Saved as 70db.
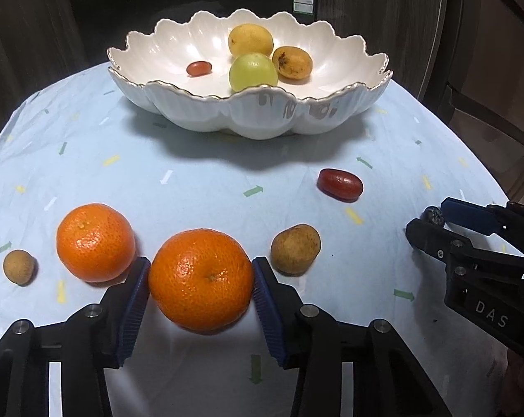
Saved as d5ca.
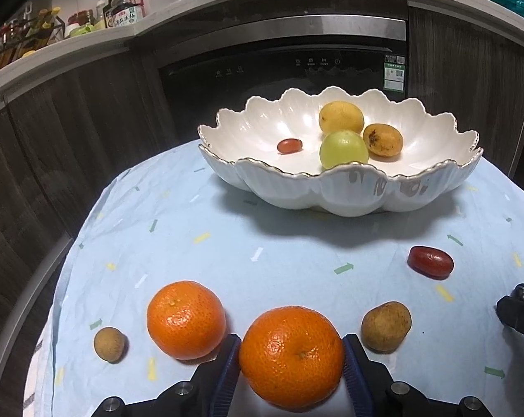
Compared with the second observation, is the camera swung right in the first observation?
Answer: yes
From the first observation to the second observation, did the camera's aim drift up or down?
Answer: up
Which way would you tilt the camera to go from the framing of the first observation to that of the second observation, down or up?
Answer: up
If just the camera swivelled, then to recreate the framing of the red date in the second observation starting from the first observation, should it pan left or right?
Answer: left
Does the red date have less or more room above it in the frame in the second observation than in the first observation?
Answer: more
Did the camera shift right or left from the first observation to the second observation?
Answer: left
